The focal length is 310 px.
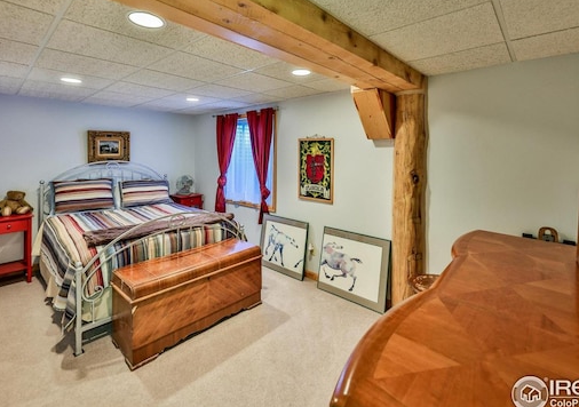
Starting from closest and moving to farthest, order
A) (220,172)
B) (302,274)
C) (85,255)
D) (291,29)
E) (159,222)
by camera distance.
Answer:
(291,29) → (85,255) → (159,222) → (302,274) → (220,172)

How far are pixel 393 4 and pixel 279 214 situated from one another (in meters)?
2.97

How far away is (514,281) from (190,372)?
78.3 inches

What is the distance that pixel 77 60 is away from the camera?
223 cm

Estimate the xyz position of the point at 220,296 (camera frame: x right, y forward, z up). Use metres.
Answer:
(-0.59, 2.70, -0.79)

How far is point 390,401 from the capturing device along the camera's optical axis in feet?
2.32

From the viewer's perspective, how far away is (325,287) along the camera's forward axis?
3441mm

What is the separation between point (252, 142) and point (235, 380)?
290 cm

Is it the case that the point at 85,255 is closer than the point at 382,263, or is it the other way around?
the point at 85,255

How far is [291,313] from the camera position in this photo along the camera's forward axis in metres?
2.96

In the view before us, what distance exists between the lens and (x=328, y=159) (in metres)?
3.50

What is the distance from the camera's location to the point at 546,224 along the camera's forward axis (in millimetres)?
2209

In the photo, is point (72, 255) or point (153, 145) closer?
point (72, 255)

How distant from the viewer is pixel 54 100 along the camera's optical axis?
385 cm

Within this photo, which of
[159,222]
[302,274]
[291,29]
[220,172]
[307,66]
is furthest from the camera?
[220,172]

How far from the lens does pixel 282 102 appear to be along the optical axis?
12.8 feet

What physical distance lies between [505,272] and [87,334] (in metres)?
2.84

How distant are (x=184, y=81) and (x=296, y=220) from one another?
2013 millimetres

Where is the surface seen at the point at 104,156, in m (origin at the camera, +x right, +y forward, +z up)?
(-2.59, 4.32, 0.68)

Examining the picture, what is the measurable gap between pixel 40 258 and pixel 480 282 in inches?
170

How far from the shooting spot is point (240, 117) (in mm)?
4481

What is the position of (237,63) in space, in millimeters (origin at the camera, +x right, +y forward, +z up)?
(-399, 2339, 1080)

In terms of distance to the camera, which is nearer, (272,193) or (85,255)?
(85,255)
